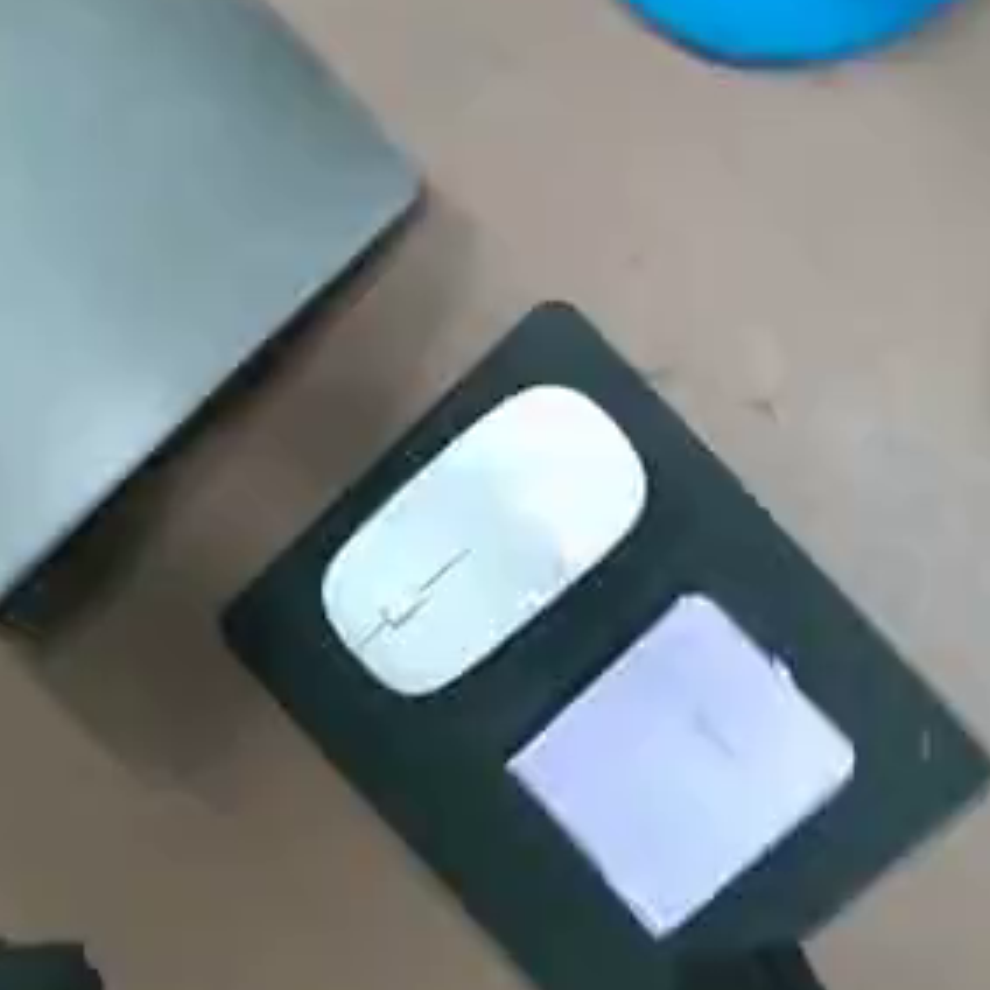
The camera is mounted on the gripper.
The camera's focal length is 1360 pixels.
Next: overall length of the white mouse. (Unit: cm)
10.9 cm
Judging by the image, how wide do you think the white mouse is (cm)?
5.6 cm
